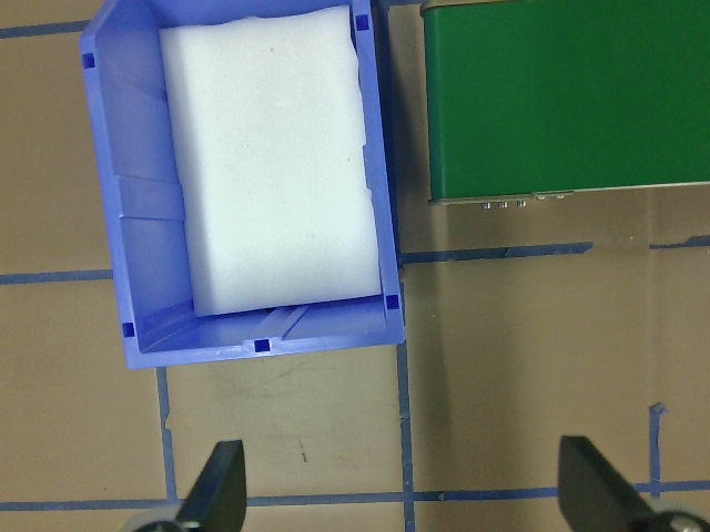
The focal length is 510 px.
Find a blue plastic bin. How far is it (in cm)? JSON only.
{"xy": [163, 333], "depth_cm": 41.3}
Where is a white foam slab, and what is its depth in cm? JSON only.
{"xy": [264, 99], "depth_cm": 45.4}
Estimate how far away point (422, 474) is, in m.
0.51
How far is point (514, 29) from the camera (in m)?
0.40
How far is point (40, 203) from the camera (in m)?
0.51
